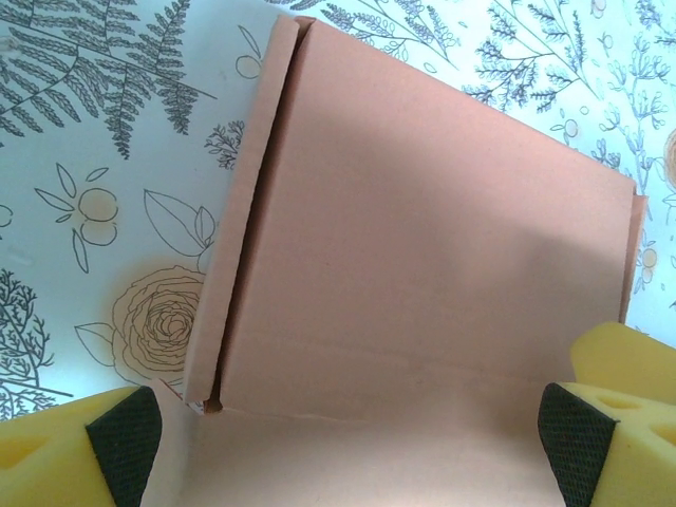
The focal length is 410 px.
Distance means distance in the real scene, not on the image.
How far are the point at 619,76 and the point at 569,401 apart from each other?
8.47 inches

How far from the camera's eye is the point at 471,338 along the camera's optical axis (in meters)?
0.117

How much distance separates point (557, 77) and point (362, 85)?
0.149 m

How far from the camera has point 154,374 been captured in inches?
5.20

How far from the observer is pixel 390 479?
0.364ft

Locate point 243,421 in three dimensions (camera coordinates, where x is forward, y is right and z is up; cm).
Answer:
(9.4, -2.3, -3.9)

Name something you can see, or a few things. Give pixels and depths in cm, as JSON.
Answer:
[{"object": "paper box", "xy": [423, 232], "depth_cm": 11.0}]

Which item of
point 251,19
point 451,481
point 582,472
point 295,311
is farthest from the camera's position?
point 251,19

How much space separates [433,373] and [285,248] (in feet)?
0.177

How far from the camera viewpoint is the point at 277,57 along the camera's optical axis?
9.3 centimetres

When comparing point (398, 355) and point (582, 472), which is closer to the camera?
point (582, 472)

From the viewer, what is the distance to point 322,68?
0.095 metres

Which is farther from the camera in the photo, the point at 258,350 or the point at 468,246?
the point at 468,246

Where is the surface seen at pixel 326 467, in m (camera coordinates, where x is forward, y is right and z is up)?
(0.103, -0.004, -0.054)

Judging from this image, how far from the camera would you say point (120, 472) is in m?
0.077

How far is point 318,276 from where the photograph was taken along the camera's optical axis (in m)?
0.098

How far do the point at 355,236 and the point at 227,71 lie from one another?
3.14 inches

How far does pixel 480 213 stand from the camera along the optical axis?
11.7 centimetres
